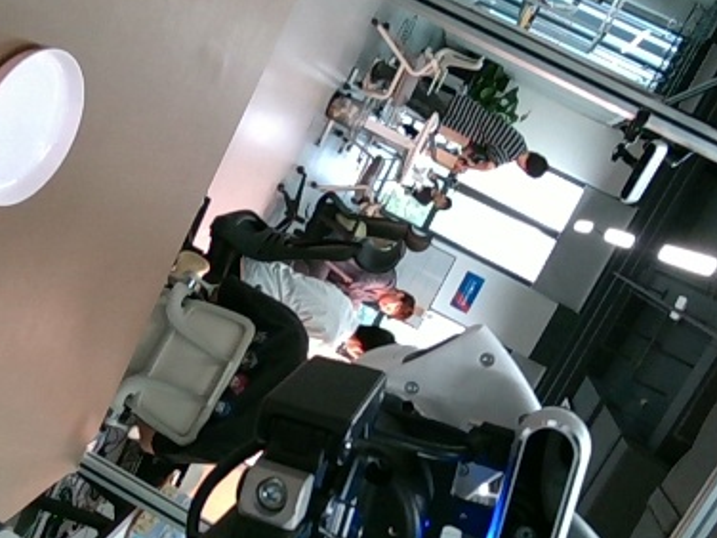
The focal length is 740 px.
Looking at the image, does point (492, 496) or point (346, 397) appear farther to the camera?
point (492, 496)

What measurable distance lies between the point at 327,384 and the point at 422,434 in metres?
0.09

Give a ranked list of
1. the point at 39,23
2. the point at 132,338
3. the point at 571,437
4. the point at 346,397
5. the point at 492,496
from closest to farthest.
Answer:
the point at 346,397 < the point at 571,437 < the point at 492,496 < the point at 39,23 < the point at 132,338

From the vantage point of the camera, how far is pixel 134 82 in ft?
3.43

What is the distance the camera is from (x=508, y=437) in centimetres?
29.8

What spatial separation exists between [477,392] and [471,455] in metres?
0.04

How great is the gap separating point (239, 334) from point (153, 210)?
100.5 cm

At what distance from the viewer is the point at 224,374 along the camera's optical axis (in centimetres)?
227.4

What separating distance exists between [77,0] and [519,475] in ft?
2.48

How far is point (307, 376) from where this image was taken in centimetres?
22.9

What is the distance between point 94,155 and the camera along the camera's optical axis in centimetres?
102.9

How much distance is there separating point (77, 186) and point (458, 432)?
0.85 m

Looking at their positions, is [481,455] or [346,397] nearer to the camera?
[346,397]

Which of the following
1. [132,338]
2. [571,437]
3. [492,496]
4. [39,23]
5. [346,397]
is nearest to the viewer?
[346,397]

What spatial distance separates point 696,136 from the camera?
1392 mm

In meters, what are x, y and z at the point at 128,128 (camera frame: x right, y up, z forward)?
(-0.342, 0.208, 1.089)

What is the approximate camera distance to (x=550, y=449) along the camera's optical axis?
28.4cm

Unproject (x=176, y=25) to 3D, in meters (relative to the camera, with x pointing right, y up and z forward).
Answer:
(-0.269, 0.357, 1.088)

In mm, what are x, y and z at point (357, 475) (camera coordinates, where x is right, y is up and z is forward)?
(-1, -72, 254)

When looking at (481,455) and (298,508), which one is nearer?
(298,508)

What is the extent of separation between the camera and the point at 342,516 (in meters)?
0.23

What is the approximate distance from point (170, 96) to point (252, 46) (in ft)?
1.00

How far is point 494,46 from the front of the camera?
4.695 ft
